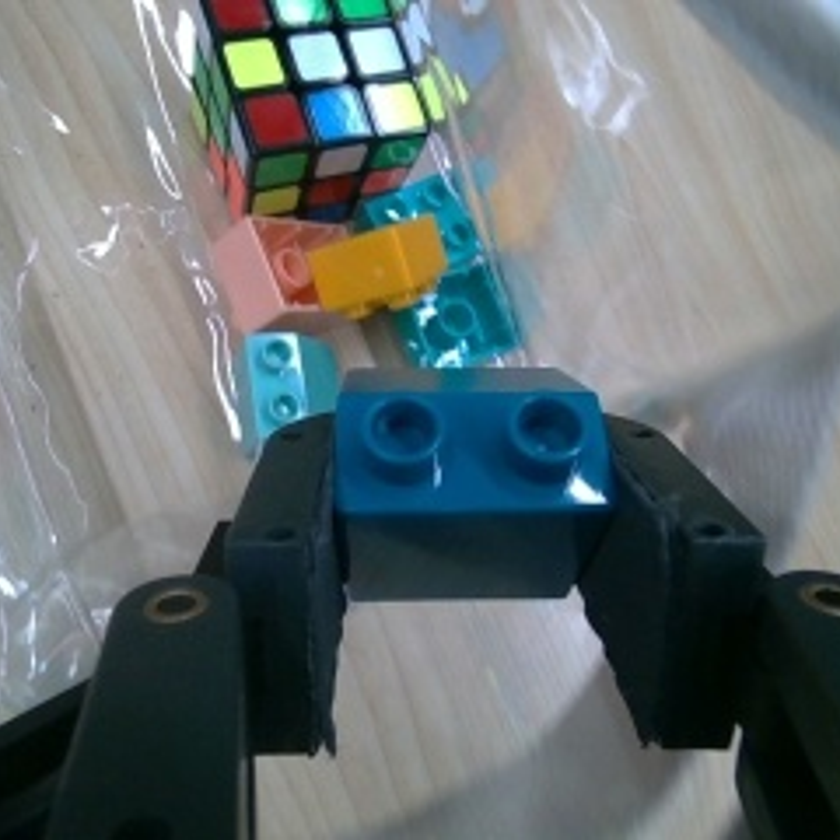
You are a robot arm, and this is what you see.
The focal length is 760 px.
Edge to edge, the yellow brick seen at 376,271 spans 2.3 centimetres.
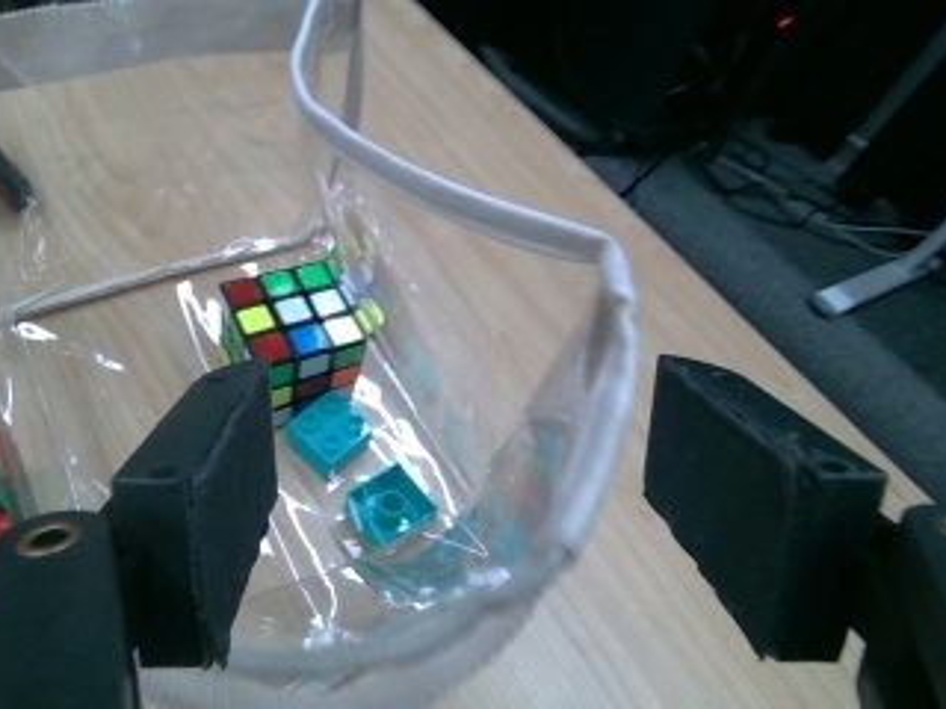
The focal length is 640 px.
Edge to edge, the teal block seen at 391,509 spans 3.5 centimetres.
